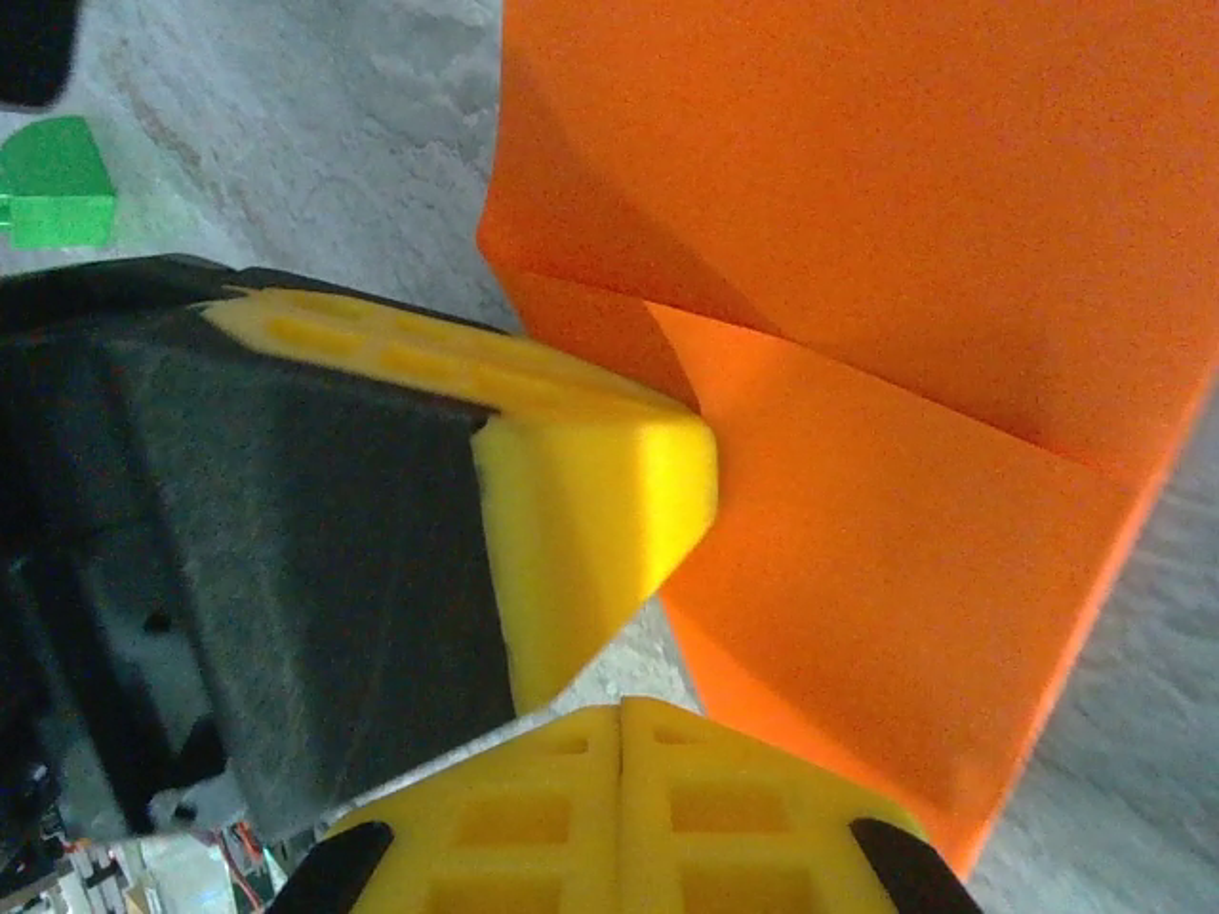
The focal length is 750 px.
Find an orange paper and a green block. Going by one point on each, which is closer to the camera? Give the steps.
Orange paper: pixel (903, 238), depth ≈ 7.8 cm
Green block: pixel (58, 191), depth ≈ 24.1 cm
Depths: 7.8 < 24.1
Closer to the camera: orange paper
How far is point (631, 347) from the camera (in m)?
0.107
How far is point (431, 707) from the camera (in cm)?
8.1
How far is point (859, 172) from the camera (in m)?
0.080
